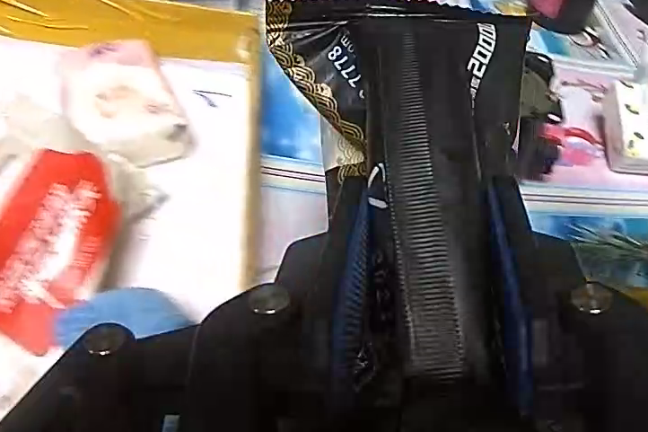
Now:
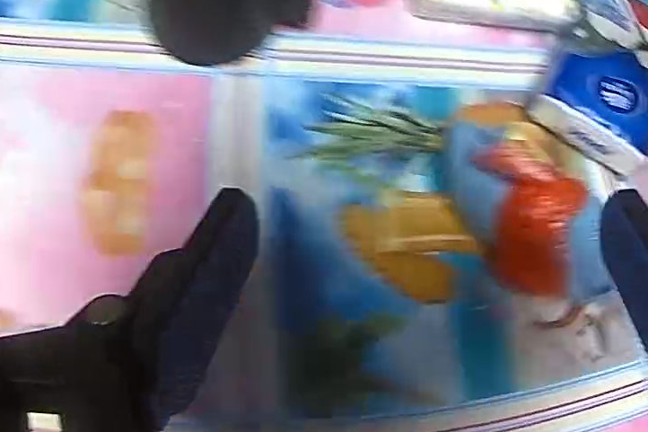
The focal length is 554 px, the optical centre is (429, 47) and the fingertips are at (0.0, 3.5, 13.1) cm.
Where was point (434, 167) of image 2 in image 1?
out of view
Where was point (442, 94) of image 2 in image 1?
[642, 223]
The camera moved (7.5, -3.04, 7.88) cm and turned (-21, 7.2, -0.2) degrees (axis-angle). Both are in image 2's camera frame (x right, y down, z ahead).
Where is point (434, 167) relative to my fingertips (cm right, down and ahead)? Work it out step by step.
Same point in image 1: out of view, so can't triangulate
Depth by eye ≈ 20.7 cm
Right of the camera = (x − centre x) × depth / focal length = (434 − 429) × 20.7 / 554 = 0.2 cm
Down from the camera = (y − centre y) × depth / focal length = (167 − 47) × 20.7 / 554 = 4.5 cm
From the fingertips = (right, down, depth) − fingertips = (0.2, 4.5, 20.7) − (0.0, 3.5, 13.1) = (0.2, 1.0, 7.6) cm
Between the fingers? no
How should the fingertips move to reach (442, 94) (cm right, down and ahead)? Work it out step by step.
Same point in image 1: (642, 223)
Lens distortion: too large to triangulate
Depth by eye ≈ 22.8 cm
Right of the camera = (x − centre x) × depth / focal length = (442 − 429) × 22.8 / 554 = 0.5 cm
Down from the camera = (y − centre y) × depth / focal length = (94 − 47) × 22.8 / 554 = 1.9 cm
From the fingertips = (right, down, depth) − fingertips = (0.5, 1.9, 22.8) − (0.0, 3.5, 13.1) = (0.5, -1.6, 9.7) cm
Between the fingers? no
